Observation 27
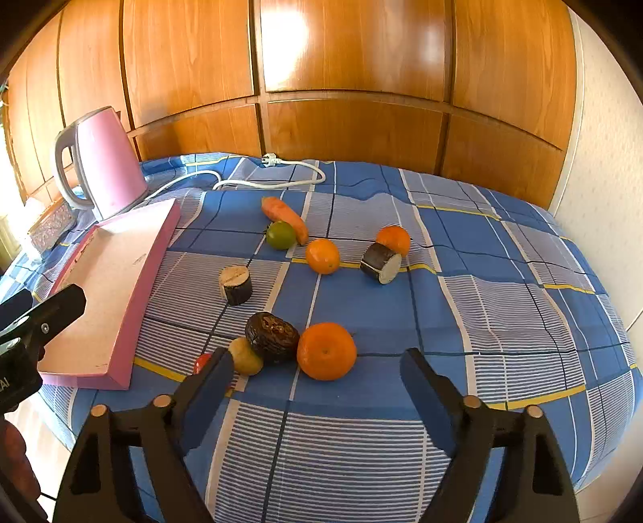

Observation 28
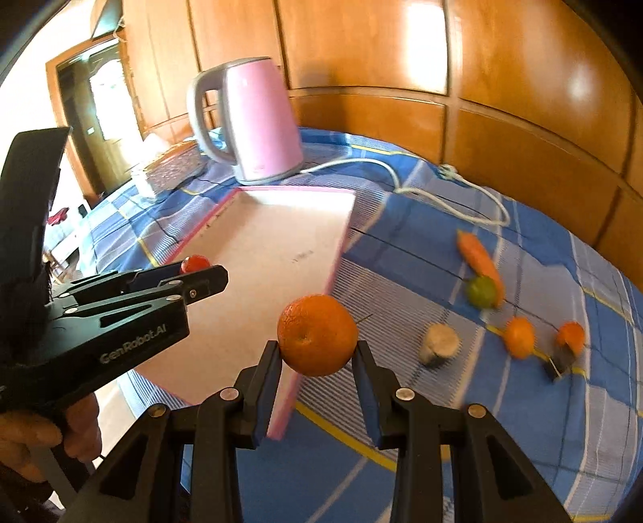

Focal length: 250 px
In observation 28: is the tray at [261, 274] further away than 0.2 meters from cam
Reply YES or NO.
YES
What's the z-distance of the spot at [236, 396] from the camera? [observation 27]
0.156 meters or so.
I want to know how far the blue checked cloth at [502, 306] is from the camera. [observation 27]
0.208 meters or so.
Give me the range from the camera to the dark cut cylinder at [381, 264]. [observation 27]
Looks like 0.221 meters.
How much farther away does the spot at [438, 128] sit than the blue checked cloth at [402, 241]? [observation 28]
Approximately 0.076 meters.
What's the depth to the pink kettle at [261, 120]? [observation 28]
It's 0.344 meters away.
